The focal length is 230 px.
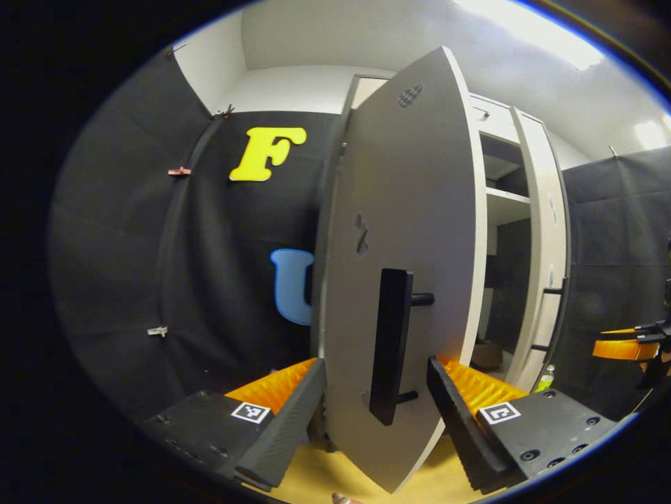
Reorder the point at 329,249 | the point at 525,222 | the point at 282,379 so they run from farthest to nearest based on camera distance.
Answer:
the point at 525,222
the point at 329,249
the point at 282,379

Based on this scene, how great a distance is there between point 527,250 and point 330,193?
0.52m

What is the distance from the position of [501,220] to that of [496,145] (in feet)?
0.84

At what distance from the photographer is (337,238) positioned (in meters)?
0.35

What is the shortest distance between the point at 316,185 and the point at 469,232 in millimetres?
839

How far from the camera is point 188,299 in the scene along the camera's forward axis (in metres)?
0.78

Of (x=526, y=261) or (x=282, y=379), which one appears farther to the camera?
(x=526, y=261)

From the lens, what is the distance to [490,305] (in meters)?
0.56

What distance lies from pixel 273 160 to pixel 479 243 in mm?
949

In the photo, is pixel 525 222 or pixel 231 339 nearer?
pixel 525 222

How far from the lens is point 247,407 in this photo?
71mm

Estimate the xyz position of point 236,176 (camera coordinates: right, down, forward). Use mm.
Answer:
(-436, -357, 843)

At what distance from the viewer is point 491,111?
0.35 m

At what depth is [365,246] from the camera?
26.2 centimetres

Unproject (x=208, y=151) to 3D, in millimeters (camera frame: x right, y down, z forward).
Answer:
(-609, -511, 809)

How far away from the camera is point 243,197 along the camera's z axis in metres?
0.85

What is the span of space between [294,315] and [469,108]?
904mm

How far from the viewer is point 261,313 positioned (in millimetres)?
852

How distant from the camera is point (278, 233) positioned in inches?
34.25

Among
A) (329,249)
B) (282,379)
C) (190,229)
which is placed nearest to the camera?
(282,379)

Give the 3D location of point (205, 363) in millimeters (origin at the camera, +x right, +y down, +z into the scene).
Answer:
(-623, 552, 770)

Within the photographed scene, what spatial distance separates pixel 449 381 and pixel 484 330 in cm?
66.1

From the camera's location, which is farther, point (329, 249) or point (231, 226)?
point (231, 226)
